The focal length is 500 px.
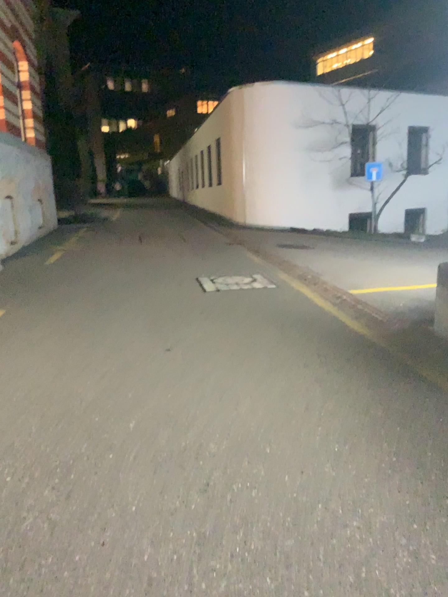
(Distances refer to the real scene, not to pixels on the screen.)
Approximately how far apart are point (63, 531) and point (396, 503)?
5.09 feet

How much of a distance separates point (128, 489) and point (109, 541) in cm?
37

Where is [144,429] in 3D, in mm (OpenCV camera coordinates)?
(-489, 857, 3123)

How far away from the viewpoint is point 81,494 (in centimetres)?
247

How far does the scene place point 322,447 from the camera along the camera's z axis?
2895mm

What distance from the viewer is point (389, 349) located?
445 centimetres

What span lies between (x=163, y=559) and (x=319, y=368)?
2328 millimetres

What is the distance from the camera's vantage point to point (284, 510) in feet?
7.68

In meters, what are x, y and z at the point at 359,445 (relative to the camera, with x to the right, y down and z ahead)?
(0.80, 0.90, 2.92)

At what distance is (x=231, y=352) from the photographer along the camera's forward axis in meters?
4.43

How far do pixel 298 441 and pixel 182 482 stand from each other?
780mm

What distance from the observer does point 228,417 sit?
3268 mm

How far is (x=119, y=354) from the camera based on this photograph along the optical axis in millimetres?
4355

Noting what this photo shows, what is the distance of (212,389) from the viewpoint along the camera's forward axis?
3695 mm

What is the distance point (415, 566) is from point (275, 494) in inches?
27.3

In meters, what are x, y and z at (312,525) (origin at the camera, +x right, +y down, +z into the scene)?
(0.40, 1.05, 2.25)

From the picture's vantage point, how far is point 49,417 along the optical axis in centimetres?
328
